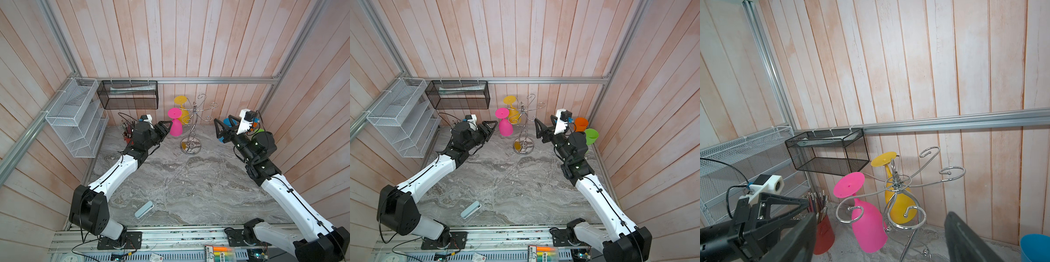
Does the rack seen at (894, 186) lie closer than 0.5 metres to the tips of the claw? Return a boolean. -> true
